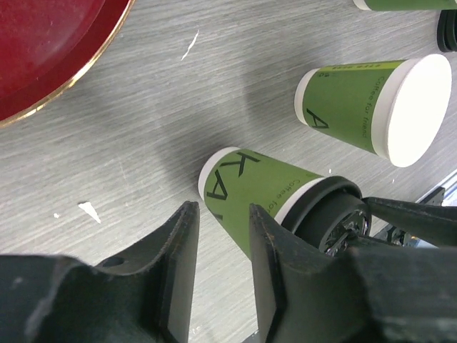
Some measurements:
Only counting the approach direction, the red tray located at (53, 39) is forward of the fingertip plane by 84 millimeters.
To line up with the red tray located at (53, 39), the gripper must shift left.
